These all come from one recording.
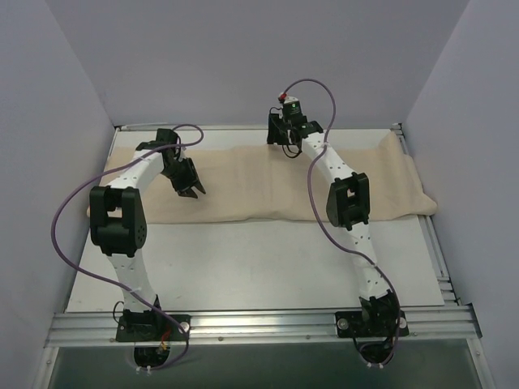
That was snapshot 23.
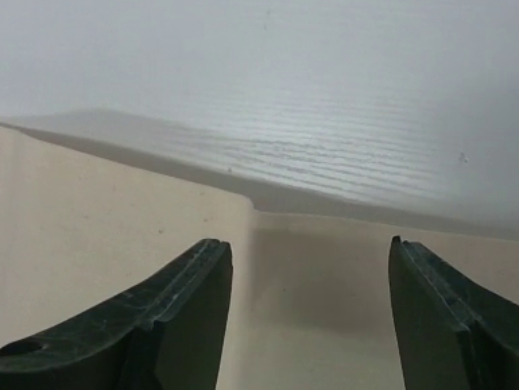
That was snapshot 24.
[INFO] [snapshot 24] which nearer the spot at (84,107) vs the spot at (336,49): The spot at (336,49)
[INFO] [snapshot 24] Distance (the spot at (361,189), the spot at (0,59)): 8 inches
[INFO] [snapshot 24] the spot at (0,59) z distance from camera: 11 inches
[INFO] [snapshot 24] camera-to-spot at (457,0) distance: 8 inches
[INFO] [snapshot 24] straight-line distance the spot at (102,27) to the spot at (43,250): 4 inches
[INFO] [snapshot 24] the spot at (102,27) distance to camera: 10 inches
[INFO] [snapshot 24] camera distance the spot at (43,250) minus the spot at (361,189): 2 inches
